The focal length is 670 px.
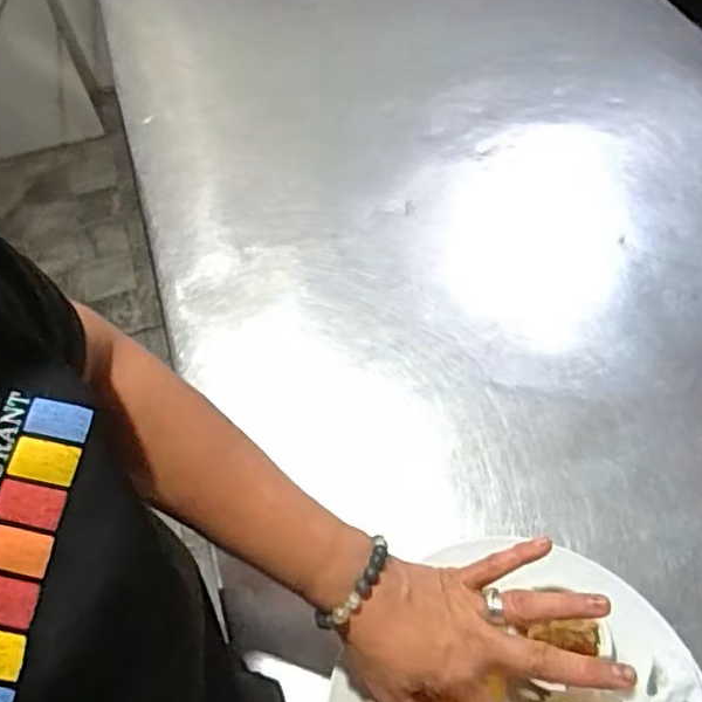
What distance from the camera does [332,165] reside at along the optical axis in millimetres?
791

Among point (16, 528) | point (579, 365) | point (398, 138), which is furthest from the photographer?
point (398, 138)

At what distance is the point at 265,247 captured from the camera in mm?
715

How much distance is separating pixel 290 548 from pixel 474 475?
22.4cm

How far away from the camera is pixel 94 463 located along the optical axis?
0.23 m

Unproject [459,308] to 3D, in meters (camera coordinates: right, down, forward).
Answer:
(0.109, -0.047, 0.672)

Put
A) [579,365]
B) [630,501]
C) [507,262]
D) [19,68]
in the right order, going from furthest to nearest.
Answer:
[19,68] → [507,262] → [579,365] → [630,501]

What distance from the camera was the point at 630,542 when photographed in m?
0.56

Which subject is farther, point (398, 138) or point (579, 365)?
point (398, 138)

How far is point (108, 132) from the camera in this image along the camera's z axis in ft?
6.28

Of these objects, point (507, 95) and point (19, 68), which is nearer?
point (507, 95)

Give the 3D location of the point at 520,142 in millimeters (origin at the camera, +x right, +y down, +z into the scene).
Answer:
(206, -257, 791)

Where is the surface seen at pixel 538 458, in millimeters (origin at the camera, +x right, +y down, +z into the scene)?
(164, 89, 595)

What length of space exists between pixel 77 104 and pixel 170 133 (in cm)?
124.8

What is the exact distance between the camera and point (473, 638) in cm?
43.2

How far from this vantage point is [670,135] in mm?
794

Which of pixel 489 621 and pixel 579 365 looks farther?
pixel 579 365

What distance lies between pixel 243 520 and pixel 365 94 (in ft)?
2.13

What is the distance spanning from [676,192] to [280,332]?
18.63 inches

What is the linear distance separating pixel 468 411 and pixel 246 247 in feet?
0.95

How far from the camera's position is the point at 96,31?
5.729ft

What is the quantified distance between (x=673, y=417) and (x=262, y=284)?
0.41 m

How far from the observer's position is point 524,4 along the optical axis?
102.5cm
